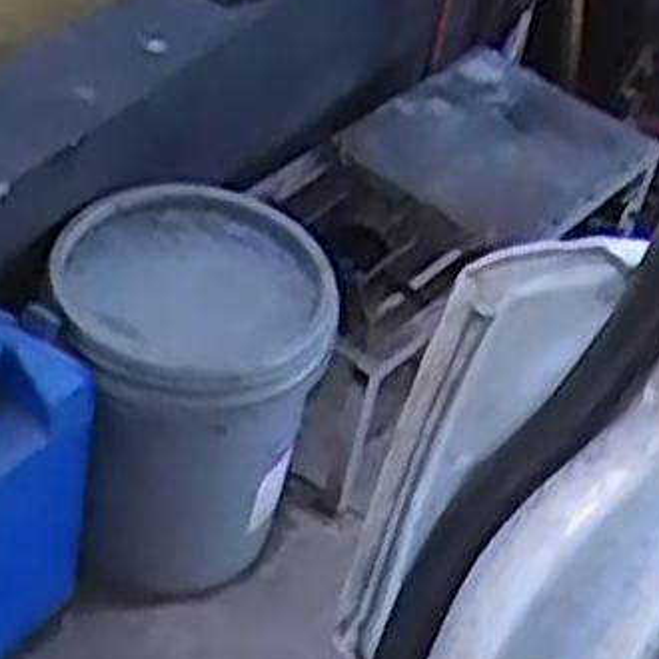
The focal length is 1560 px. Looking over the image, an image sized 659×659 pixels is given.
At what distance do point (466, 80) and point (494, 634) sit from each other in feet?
5.05

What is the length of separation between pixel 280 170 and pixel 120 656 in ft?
1.89

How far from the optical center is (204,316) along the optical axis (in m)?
1.50

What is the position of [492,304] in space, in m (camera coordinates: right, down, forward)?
(0.052, -0.008, 0.511)

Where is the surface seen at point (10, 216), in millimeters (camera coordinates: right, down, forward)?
(-315, -112, 1532)

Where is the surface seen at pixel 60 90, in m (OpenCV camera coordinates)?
(-0.274, -0.244, 1.586)

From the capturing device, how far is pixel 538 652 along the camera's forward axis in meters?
0.58

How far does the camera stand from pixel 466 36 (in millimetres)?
2046

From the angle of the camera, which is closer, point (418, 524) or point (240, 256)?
point (418, 524)

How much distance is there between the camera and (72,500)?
154.2 cm

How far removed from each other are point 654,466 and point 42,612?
1228 millimetres

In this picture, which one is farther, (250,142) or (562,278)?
(250,142)

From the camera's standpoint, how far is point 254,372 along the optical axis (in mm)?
1485

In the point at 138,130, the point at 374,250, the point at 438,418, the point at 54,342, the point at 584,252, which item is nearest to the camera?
the point at 584,252

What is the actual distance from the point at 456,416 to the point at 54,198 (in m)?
1.08

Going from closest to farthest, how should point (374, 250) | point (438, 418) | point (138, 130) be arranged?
point (438, 418) → point (138, 130) → point (374, 250)

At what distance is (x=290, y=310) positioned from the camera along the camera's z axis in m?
1.50

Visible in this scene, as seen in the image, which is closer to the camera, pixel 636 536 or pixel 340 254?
pixel 636 536

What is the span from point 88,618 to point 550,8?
40.15 inches

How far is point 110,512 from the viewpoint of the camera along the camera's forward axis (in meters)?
1.63

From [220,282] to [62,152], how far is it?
215 mm

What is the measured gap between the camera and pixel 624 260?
1.593ft

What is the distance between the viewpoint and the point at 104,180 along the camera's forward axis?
163.0 cm
